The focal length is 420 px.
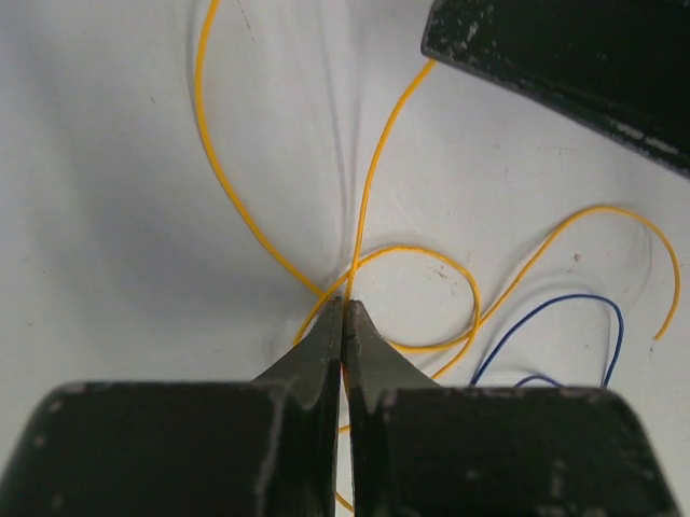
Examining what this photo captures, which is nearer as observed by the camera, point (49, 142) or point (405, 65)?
point (49, 142)

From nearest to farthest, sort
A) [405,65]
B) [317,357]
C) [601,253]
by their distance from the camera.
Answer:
[317,357] < [405,65] < [601,253]

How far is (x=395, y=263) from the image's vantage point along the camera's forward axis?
16.2cm

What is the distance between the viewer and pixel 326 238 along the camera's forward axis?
151 millimetres

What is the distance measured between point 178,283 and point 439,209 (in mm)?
99

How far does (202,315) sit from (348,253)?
0.06 metres

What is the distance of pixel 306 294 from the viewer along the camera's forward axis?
6.00 inches

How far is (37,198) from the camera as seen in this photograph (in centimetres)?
12.0

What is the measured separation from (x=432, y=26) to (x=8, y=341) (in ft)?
0.48

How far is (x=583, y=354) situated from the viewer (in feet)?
0.68

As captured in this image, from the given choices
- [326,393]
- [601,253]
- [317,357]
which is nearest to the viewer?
[326,393]

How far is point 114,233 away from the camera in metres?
0.13

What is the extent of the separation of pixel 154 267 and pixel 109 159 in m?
0.04

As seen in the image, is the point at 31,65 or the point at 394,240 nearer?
the point at 31,65

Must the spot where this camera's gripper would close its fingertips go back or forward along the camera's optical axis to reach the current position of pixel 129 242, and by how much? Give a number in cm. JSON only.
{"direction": "back", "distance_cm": 1.9}

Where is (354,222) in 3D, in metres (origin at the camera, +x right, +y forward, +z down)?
(0.002, 0.154, -0.014)

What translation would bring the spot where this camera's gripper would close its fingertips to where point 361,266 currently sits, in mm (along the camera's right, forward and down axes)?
(7, 8, -16)

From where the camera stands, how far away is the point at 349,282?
0.513 feet

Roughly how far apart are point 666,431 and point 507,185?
188mm

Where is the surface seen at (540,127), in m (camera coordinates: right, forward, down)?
(0.080, 0.174, -0.056)

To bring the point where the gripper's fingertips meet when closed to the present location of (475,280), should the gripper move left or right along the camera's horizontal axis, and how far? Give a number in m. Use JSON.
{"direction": "right", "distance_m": 0.055}

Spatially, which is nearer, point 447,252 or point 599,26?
point 599,26

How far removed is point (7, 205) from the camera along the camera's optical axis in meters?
0.12

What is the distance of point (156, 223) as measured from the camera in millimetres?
132

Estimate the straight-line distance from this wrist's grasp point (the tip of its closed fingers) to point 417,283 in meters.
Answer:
0.04

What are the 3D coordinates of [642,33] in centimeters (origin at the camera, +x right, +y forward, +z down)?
(5.4, 7.7, -4.2)

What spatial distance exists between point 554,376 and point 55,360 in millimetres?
206
